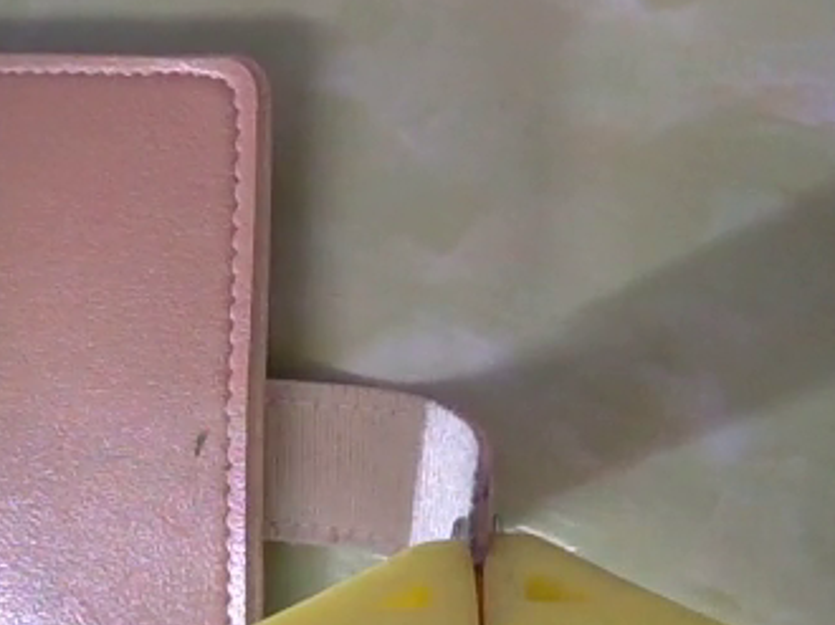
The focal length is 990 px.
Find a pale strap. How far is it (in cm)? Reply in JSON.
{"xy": [378, 469], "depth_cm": 12.5}
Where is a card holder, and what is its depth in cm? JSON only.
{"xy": [34, 416], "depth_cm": 13.5}
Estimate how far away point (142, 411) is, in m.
0.129
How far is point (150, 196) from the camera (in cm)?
12.7
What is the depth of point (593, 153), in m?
0.115
